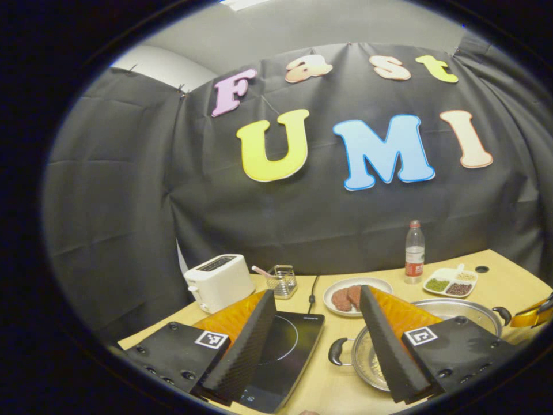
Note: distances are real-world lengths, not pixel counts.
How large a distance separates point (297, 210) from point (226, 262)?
0.345 m

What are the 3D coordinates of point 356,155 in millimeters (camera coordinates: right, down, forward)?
(290, -221, 609)

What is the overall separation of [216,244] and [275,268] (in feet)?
1.232

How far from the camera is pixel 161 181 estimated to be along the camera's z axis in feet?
3.001

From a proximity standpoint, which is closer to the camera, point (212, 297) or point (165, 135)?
point (212, 297)

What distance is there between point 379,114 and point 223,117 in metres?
0.762

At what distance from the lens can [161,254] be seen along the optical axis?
82.1 cm

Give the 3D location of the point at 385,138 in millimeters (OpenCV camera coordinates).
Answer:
(395, -302, 558)

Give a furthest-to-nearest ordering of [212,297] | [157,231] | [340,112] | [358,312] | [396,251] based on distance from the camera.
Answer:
[157,231]
[340,112]
[396,251]
[212,297]
[358,312]

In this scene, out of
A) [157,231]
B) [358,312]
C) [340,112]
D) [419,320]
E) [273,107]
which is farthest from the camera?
[157,231]

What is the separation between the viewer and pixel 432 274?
398mm

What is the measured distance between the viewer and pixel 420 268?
15.52 inches

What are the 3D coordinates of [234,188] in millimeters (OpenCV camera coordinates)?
(-189, -94, 808)

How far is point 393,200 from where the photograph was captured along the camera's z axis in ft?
1.816

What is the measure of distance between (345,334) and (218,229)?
0.731 m

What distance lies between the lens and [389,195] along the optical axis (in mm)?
560

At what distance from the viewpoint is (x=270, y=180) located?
0.738 meters

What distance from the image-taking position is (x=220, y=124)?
0.853 metres

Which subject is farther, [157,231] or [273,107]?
[157,231]

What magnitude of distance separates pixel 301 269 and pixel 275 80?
1.045 metres

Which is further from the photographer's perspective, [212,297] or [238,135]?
[238,135]

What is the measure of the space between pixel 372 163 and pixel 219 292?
723 mm

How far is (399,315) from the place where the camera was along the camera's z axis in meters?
0.077
